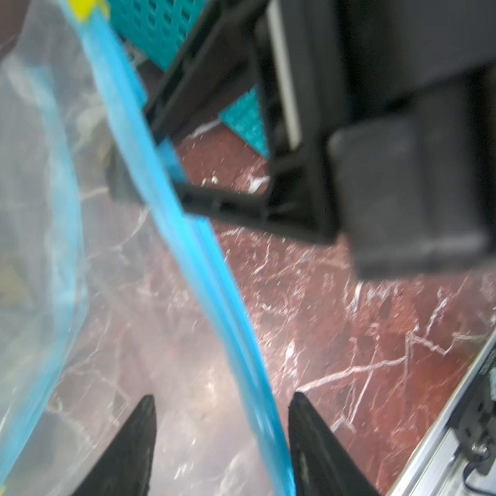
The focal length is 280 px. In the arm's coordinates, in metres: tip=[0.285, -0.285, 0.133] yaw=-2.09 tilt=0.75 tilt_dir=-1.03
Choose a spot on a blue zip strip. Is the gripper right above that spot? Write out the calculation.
Blue zip strip: at (261, 407)
Spot straight below the gripper: (155, 347)
Offset right in the picture ≈ 0.013 m
Offset up in the picture ≈ -0.003 m
Picture right, in the arm's axes = (cos(yaw), sin(yaw)) = (cos(-2.09), sin(-2.09)) = (-0.496, -0.868)
Picture up, in the arm's axes = (-sin(yaw), cos(yaw)) = (0.868, -0.496)
Move = offset right * picture right + offset up * picture up = 0.013 * (-0.496, -0.868) + (-0.003) * (0.868, -0.496) = (-0.009, -0.010) m
Target = tip + move = (0.285, -0.285) + (-0.009, -0.010) = (0.276, -0.295) m
Distance to move = sqrt((-0.009)^2 + (-0.010)^2) = 0.013 m
Lined up (within 0.02 m)? 0.013 < 0.02, so yes
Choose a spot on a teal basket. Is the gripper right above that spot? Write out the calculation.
Teal basket: at (156, 23)
Spot straight below the gripper: (155, 347)
Offset right in the picture ≈ -0.018 m
Offset up in the picture ≈ 0.189 m
Picture right, in the arm's axes = (cos(yaw), sin(yaw)) = (cos(-2.09), sin(-2.09)) = (-0.496, -0.868)
Picture up, in the arm's axes = (-sin(yaw), cos(yaw)) = (0.868, -0.496)
Move = offset right * picture right + offset up * picture up = -0.018 * (-0.496, -0.868) + 0.189 * (0.868, -0.496) = (0.173, -0.078) m
Target = tip + move = (0.285, -0.285) + (0.173, -0.078) = (0.458, -0.363) m
Distance to move = sqrt(0.173^2 + (-0.078)^2) = 0.190 m
Lined up (within 0.02 m)? 0.190 >= 0.02, so no
